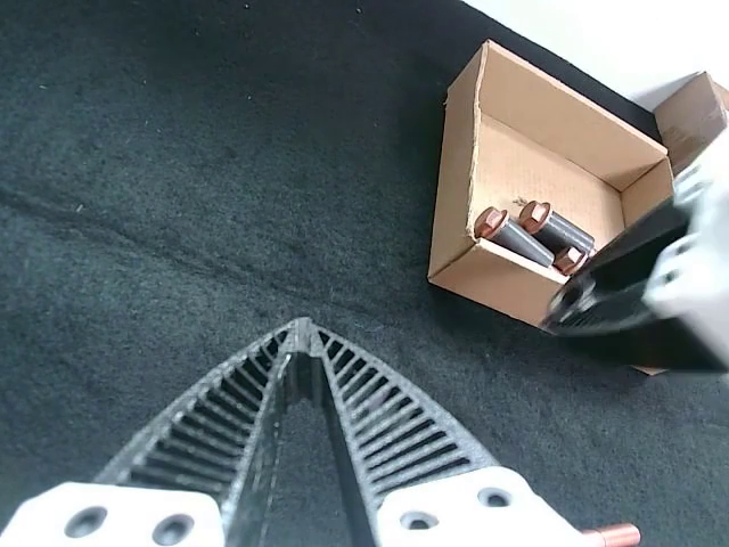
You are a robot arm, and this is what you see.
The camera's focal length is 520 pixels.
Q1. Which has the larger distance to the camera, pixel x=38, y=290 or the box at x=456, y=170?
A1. the box at x=456, y=170

